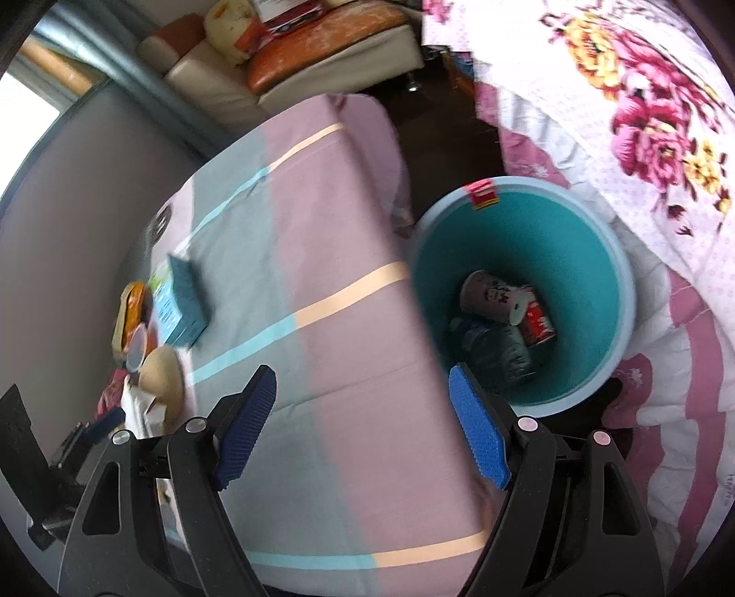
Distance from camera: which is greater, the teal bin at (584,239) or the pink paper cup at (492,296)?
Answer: The pink paper cup.
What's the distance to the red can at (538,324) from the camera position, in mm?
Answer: 370 mm.
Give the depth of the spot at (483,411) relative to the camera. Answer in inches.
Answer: 3.2 in.
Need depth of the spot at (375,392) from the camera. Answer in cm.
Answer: 18.8 cm.
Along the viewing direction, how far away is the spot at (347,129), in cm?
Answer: 30.0 cm.
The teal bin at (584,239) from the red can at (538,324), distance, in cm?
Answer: 17.4 cm.
